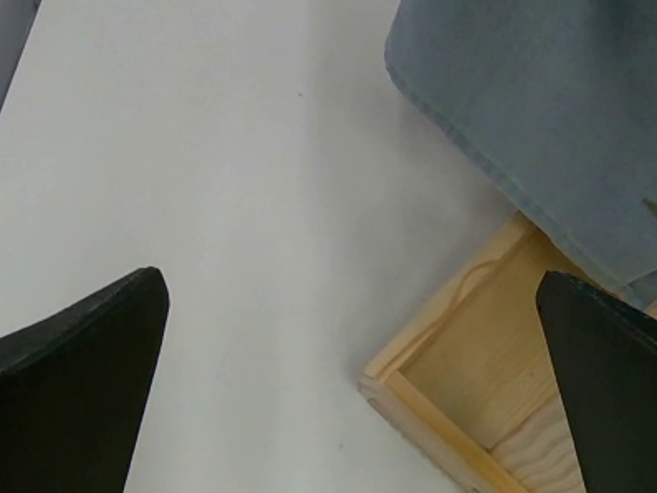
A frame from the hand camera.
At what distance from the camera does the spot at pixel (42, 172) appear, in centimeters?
Maybe 55.1 centimeters.
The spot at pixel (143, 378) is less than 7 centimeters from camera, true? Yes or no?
No
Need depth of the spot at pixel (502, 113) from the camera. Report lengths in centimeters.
The camera is 37.3 centimeters from the spot at pixel (502, 113).
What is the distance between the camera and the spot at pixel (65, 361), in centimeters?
Looks like 10.3 centimeters.
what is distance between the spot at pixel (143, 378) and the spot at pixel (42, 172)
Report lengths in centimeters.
That's roughly 46.8 centimeters.
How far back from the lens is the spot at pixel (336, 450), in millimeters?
Approximately 450 millimeters.
